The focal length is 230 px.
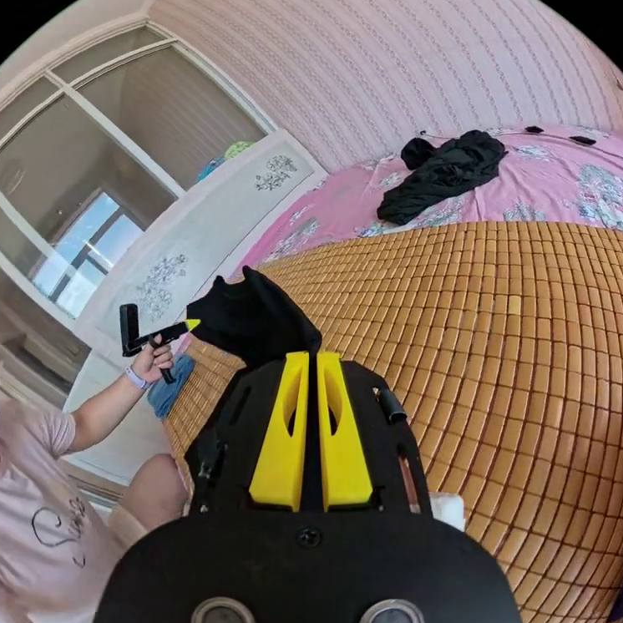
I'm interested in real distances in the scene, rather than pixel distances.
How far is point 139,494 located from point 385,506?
0.666 meters

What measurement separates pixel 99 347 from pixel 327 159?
1715 mm

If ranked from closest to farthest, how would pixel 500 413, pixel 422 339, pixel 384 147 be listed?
pixel 500 413
pixel 422 339
pixel 384 147

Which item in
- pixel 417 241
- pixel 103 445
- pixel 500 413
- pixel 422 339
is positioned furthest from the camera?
pixel 103 445

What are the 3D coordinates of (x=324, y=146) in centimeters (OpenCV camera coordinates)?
(8.9, -110.8, 138.5)

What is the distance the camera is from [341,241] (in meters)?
0.683

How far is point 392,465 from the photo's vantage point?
2.26 inches

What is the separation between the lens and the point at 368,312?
1.380 ft

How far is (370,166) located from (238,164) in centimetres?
72.1

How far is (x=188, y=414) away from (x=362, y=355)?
52.1 cm

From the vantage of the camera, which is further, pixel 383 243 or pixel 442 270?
pixel 383 243

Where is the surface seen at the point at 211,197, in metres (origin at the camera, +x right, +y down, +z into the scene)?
(-0.506, -0.608, 1.098)

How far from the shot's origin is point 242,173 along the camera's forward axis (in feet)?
3.928

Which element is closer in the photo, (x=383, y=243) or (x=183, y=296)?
(x=383, y=243)

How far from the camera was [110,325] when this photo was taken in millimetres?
809

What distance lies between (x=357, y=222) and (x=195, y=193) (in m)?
0.864

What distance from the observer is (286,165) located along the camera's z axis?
1.363 m

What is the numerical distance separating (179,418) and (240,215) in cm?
103.1

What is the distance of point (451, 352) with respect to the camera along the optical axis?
0.277 metres

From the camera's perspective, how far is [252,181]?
123.2 cm

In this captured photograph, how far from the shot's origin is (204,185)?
1.077 m

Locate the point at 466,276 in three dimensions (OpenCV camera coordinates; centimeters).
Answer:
(25.3, -6.7, 33.9)

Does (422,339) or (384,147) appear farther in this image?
(384,147)
